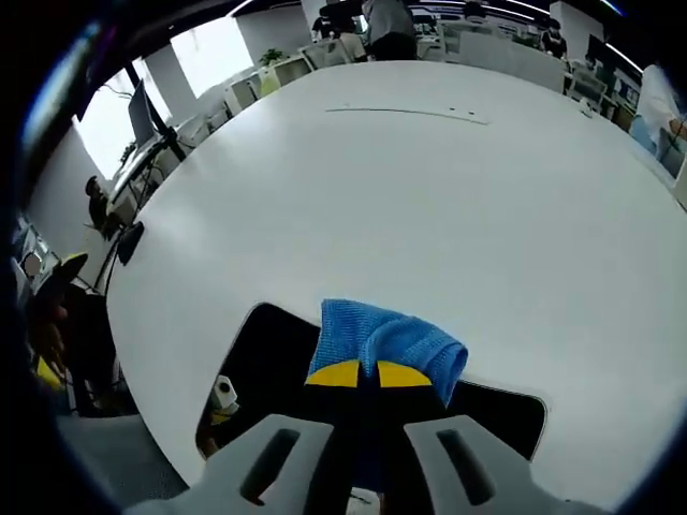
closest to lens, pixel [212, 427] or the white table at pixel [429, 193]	pixel [212, 427]
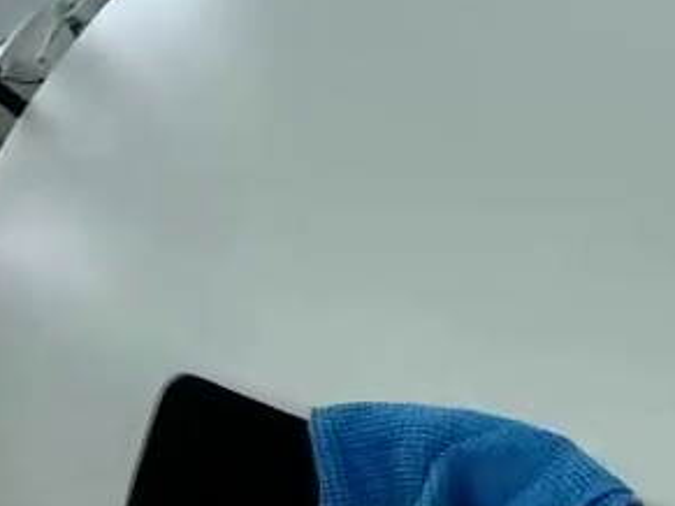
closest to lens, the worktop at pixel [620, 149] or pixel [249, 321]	the worktop at pixel [620, 149]
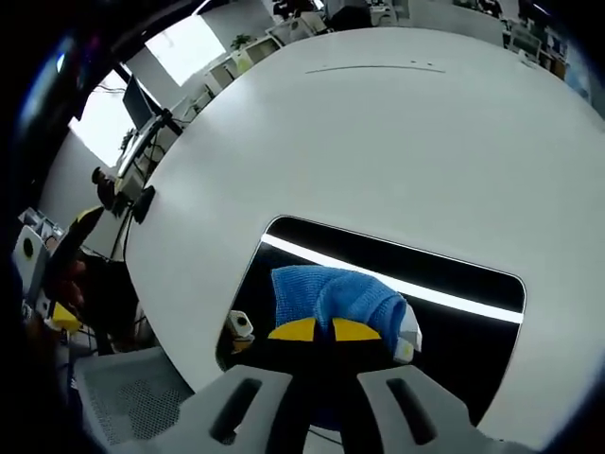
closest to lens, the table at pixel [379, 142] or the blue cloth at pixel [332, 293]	the blue cloth
